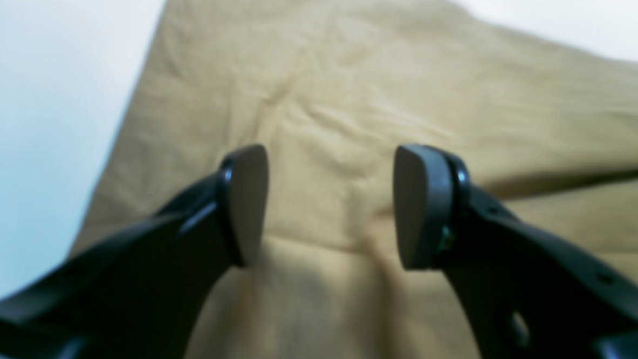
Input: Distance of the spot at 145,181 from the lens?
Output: about 165 mm
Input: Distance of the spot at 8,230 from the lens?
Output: about 153 mm
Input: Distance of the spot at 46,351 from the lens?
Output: about 42 mm
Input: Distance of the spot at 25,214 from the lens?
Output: about 156 mm
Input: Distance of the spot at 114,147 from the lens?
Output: about 170 mm
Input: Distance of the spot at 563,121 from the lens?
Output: about 185 mm
